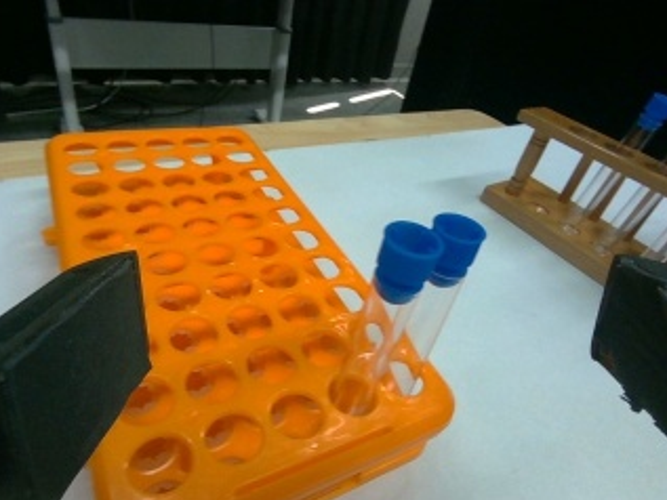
Prompt: What's the 3D distance the wooden tube rack at (524, 202) to the orange rack at (232, 433)?
Response: About 32.8 cm

Prompt: What does the blue cap at (411, 251) measure lengthwise?
Response: About 2.2 cm

Prompt: What does the blue cap at (411, 251) measure across?
Response: About 1.4 cm

